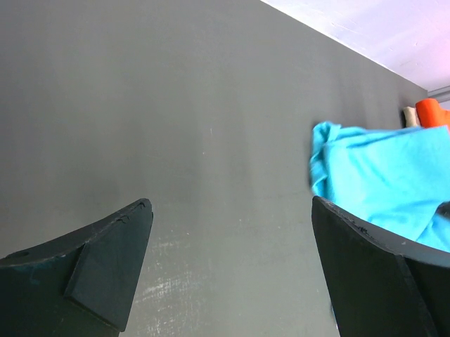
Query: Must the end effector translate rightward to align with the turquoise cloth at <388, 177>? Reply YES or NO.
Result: YES
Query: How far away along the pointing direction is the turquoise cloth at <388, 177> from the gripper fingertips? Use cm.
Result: 14.9 cm
